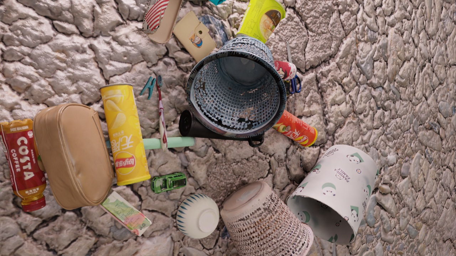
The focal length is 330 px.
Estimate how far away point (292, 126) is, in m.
0.974
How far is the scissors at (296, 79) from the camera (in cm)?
105.7
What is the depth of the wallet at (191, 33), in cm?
84.1
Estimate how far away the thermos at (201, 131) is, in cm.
87.2
